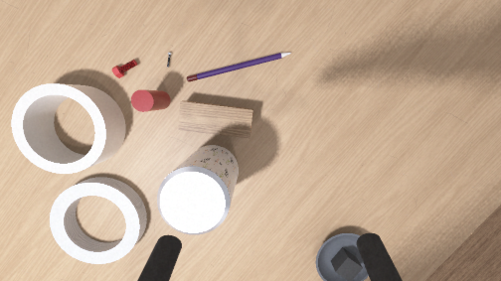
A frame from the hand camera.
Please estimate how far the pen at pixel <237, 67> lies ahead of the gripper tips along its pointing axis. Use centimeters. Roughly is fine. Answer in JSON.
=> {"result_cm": 25}
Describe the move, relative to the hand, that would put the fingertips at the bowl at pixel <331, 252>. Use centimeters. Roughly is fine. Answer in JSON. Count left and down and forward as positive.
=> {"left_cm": -9, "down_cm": 20, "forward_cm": 20}
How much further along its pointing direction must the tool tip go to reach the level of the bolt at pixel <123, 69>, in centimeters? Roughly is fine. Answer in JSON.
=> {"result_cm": 24}
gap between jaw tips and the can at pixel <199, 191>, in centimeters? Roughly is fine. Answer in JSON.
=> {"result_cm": 13}
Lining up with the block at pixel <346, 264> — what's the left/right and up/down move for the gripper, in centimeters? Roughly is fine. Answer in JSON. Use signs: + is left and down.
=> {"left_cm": -10, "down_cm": 19}
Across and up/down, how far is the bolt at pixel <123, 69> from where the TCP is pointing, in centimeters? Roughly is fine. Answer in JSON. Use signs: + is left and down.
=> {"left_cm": 17, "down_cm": -5}
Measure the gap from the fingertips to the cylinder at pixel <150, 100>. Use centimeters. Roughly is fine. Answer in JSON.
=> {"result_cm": 23}
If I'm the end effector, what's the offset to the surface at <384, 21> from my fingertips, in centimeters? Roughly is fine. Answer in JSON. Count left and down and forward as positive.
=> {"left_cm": -14, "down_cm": -10, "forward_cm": 28}
